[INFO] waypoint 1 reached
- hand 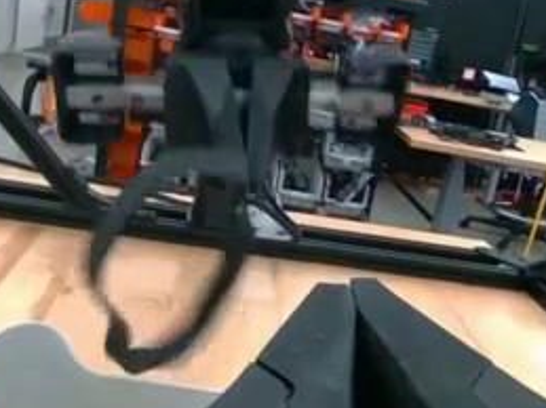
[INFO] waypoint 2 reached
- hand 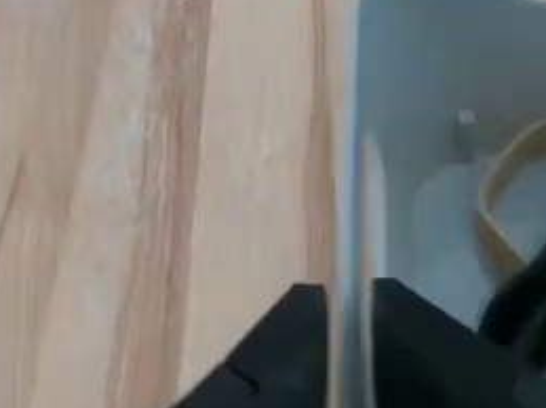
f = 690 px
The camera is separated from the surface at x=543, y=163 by 195 mm.
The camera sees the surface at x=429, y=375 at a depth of 72 mm.
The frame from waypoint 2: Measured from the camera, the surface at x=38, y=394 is 203 mm away.
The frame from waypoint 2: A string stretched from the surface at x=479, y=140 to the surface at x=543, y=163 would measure 19 mm.
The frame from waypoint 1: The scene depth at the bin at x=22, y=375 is 340 mm.
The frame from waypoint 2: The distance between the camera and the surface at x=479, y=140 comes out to 198 mm.
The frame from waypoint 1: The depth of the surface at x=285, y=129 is 347 mm.
